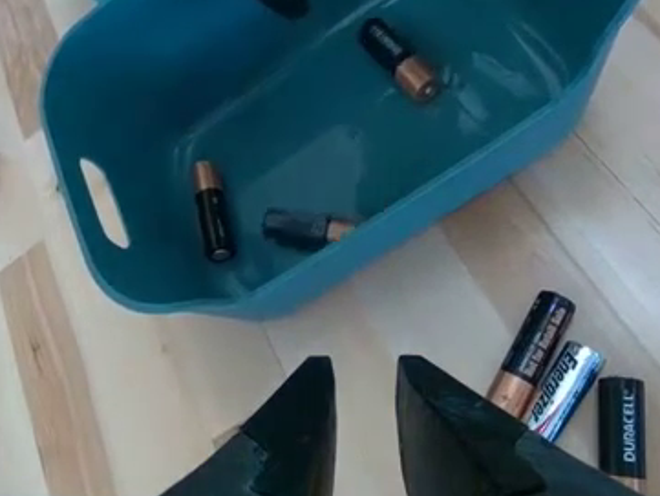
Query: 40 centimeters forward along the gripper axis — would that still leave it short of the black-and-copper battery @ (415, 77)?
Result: no
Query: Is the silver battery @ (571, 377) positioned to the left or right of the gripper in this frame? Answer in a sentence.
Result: Horizontally, the silver battery @ (571, 377) is offset from the gripper to the right.
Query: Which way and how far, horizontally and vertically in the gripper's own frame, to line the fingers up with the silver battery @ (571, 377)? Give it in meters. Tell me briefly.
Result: You'd move 0.081 meters right and 0.046 meters down.
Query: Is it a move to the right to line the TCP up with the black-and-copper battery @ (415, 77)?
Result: yes
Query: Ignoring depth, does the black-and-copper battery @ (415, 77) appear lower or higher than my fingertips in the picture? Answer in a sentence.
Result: In the picture, the black-and-copper battery @ (415, 77) appears higher than the fingertips.
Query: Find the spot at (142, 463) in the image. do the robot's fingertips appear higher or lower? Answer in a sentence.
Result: In the image, the robot's fingertips appear higher than the spot at (142, 463).
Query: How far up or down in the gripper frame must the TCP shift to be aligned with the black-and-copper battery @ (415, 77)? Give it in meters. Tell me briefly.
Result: Move the gripper 0.049 meters up.
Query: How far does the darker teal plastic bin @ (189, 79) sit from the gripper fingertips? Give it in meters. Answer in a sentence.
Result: The distance from the fingertips to the darker teal plastic bin @ (189, 79) is 0.224 meters.
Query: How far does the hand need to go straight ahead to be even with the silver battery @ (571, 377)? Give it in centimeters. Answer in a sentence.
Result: Measured along the approach axis, the fingertips are short of the silver battery @ (571, 377) by 8.4 centimeters.
